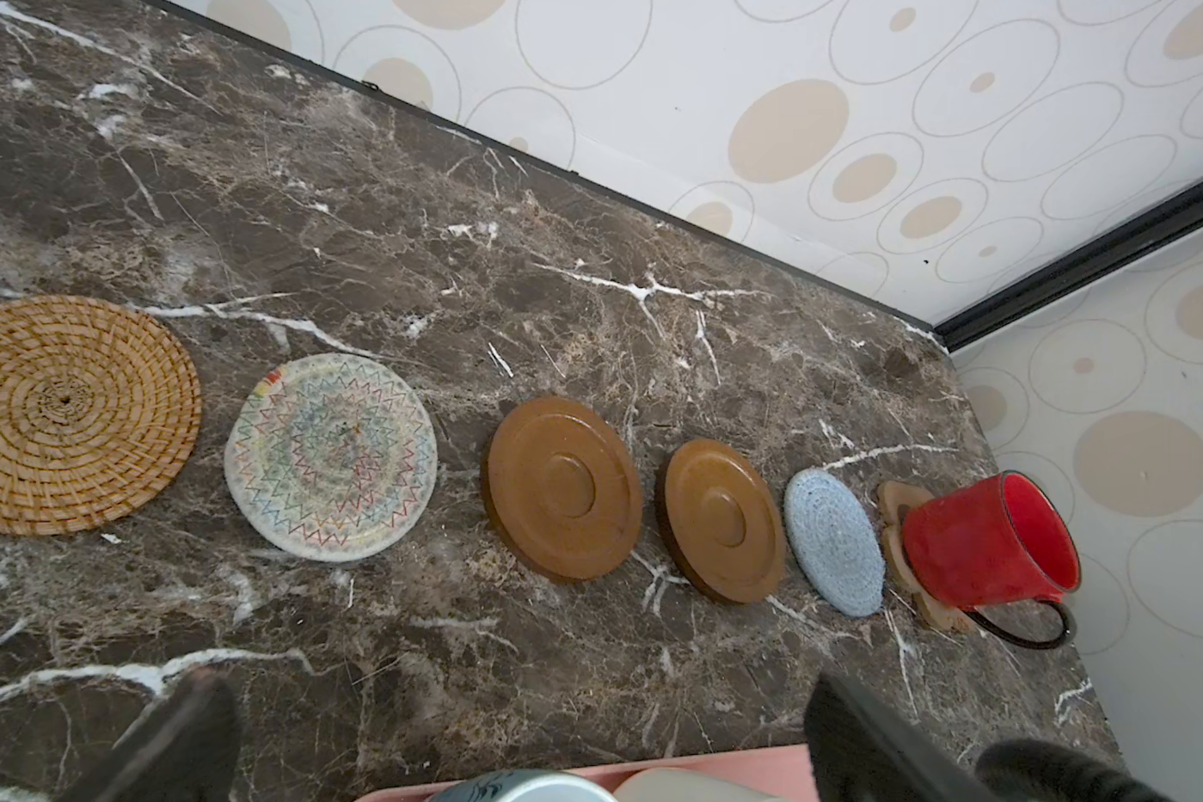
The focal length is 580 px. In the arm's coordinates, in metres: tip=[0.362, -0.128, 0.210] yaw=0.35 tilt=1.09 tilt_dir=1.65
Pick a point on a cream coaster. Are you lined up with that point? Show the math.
Cream coaster: pixel (332, 457)
Where the gripper would land if lowered straight down: (299, 755)
Gap right in the image ~ -0.009 m (measured parallel to the ground, though from here the point appears right of the landing spot)
Gap up in the image ~ 0.122 m
Image right, in the arm's axes = (cos(yaw), sin(yaw)) = (cos(0.35), sin(0.35)) = (0.939, 0.343)
Image up, in the arm's axes = (-sin(yaw), cos(yaw)) = (-0.343, 0.939)
Move = gap right * image right + gap up * image up = -0.009 * (0.939, 0.343) + 0.122 * (-0.343, 0.939) = (-0.050, 0.111) m
New position = tip + move = (0.362, -0.128) + (-0.050, 0.111) = (0.312, -0.017) m
Distance to move = sqrt((-0.050)**2 + 0.111**2) = 0.122 m
Lined up (within 0.02 m)? 0.122 >= 0.02, so no
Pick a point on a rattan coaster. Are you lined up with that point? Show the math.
Rattan coaster: pixel (46, 414)
Where the gripper would land if lowered straight down: (299, 755)
Gap right in the image ~ -0.128 m
Gap up in the image ~ 0.117 m
Image right, in the arm's axes = (cos(yaw), sin(yaw)) = (cos(0.35), sin(0.35)) = (0.939, 0.343)
Image up, in the arm's axes = (-sin(yaw), cos(yaw)) = (-0.343, 0.939)
Move = gap right * image right + gap up * image up = -0.128 * (0.939, 0.343) + 0.117 * (-0.343, 0.939) = (-0.160, 0.066) m
New position = tip + move = (0.362, -0.128) + (-0.160, 0.066) = (0.202, -0.062) m
Distance to move = sqrt((-0.160)**2 + 0.066**2) = 0.173 m
Lined up (within 0.02 m)? 0.173 >= 0.02, so no
